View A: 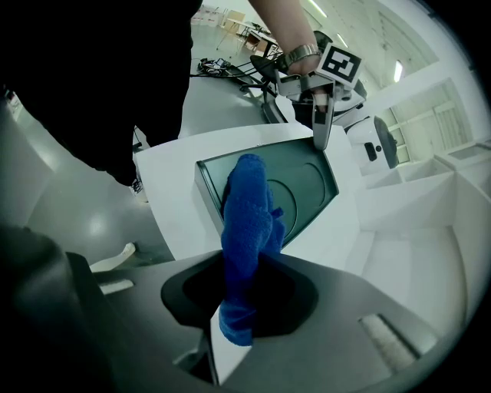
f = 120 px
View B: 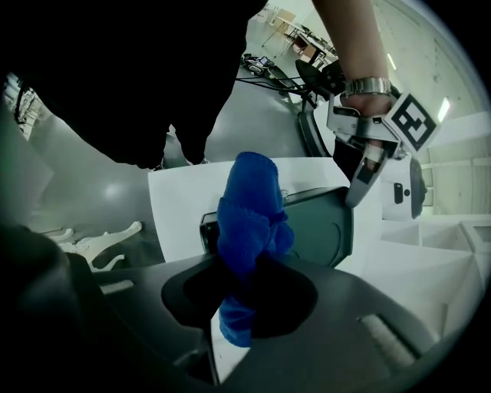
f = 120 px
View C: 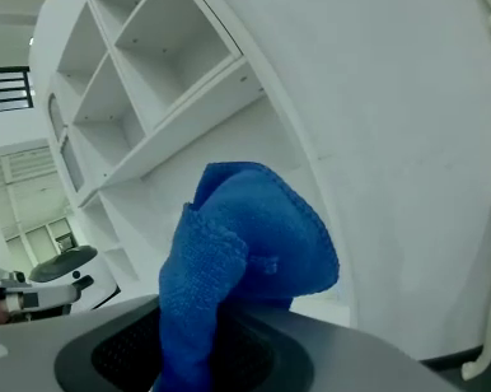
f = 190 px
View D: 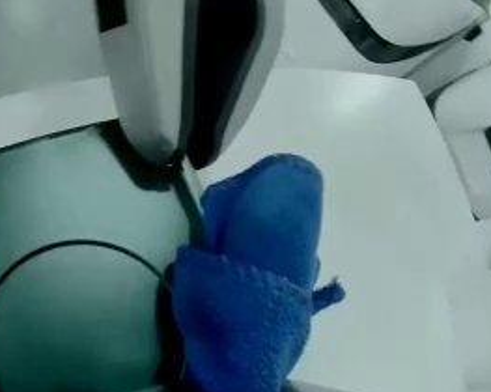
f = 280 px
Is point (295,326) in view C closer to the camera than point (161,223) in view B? Yes.
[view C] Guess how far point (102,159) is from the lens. Roughly 65.3 cm.
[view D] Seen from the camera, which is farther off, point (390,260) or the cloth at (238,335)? Point (390,260).
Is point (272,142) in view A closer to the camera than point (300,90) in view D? Yes.
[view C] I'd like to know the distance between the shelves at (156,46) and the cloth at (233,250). Roughly 70.0 cm.
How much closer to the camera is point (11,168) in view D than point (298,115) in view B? 108.4 cm.
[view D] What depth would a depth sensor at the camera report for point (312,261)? Roughly 9.3 cm.
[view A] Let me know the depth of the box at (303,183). Roughly 18.0 cm.
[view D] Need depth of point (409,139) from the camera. Roughly 47.2 cm.
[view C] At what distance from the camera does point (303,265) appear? Roughly 9.5 cm.
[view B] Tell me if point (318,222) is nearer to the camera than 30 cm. Yes.
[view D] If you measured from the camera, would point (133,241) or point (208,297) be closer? Point (208,297).
